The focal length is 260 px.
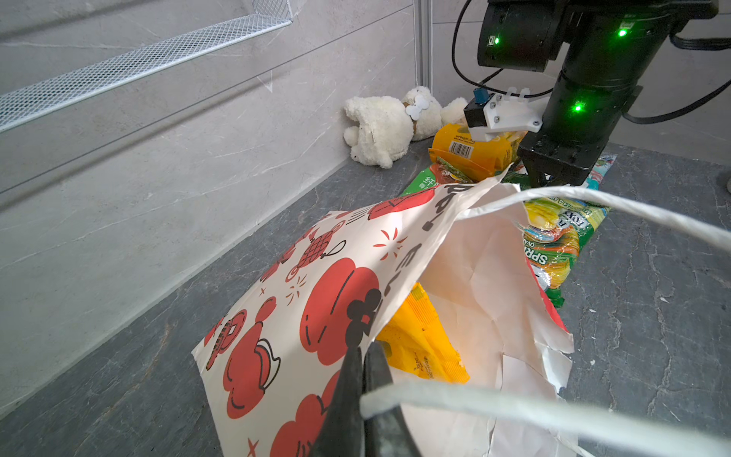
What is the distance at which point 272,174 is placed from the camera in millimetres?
532

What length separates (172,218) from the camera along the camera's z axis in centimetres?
43.3

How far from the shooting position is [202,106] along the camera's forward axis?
0.406 m

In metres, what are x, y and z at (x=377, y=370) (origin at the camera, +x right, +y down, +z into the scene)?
(0.003, 0.042, 0.074)

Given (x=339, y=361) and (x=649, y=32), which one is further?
(x=649, y=32)

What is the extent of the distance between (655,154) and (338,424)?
2.194 feet

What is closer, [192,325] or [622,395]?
[622,395]

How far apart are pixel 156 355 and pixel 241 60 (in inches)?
17.34

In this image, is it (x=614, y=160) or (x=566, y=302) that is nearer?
(x=566, y=302)

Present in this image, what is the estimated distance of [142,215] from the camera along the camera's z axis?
40.3cm

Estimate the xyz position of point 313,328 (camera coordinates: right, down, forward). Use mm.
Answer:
(-29, 59, 144)

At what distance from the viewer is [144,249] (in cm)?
42.0

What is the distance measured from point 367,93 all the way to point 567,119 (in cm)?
47.6

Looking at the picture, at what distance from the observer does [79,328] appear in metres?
0.398

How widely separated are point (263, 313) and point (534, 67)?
0.295 m

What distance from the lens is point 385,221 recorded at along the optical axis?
0.546ft

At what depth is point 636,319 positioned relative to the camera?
290 millimetres

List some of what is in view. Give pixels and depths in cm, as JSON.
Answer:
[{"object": "paper bag", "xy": [315, 301], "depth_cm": 15.8}]
